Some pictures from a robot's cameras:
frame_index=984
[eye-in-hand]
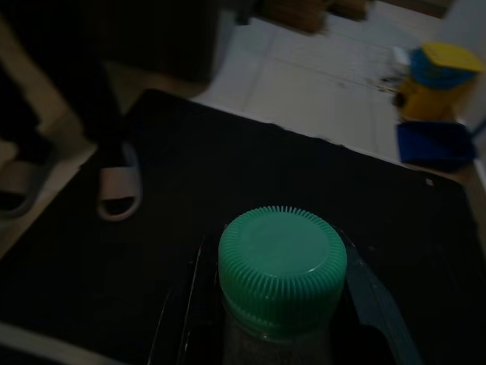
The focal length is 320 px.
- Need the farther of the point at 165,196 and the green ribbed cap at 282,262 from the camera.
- The point at 165,196.
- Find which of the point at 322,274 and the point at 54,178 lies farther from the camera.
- The point at 54,178 is the farther one.
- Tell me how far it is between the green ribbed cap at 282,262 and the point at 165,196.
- Approximately 34.8in.
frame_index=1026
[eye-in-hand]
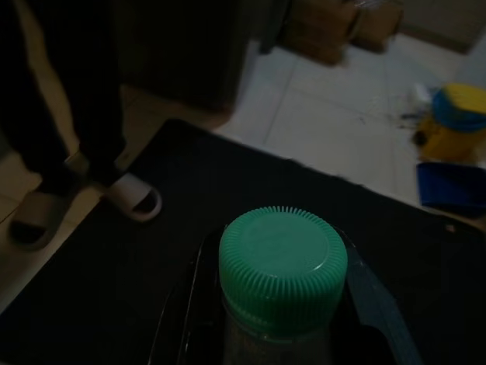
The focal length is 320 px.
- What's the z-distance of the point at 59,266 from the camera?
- Around 31.5in.
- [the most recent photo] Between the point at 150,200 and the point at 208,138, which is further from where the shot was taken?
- The point at 208,138 is further.
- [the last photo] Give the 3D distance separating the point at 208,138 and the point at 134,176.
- Just about 12.6in.
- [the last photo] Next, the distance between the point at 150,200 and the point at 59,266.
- Around 11.0in.
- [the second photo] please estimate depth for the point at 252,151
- 46.8in or so.
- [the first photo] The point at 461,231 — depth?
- Roughly 40.0in from the viewpoint.
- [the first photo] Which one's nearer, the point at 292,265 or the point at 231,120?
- The point at 292,265 is closer to the camera.
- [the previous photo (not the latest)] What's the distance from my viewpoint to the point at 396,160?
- I'd estimate 47.4in.
